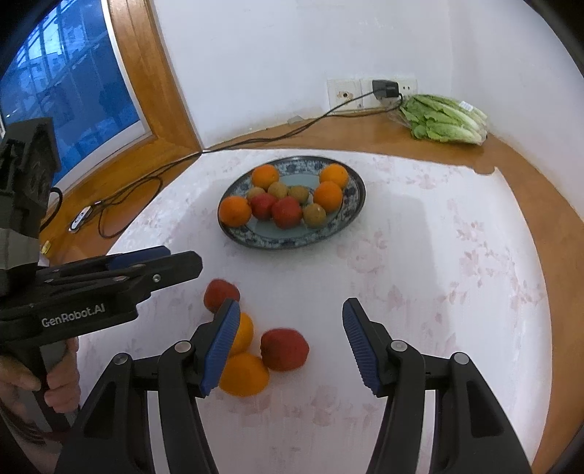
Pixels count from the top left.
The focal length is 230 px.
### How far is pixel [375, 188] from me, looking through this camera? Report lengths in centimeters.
Roughly 27.0 centimeters.

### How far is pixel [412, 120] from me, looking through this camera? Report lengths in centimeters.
Roughly 36.3 centimeters.

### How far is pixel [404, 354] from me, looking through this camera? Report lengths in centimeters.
Roughly 6.8 centimeters.

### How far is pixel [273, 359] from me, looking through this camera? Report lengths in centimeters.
Roughly 13.6 centimeters.

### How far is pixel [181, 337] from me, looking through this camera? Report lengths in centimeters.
Roughly 18.1 centimeters.

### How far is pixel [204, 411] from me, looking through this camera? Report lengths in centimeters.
Roughly 13.4 centimeters.

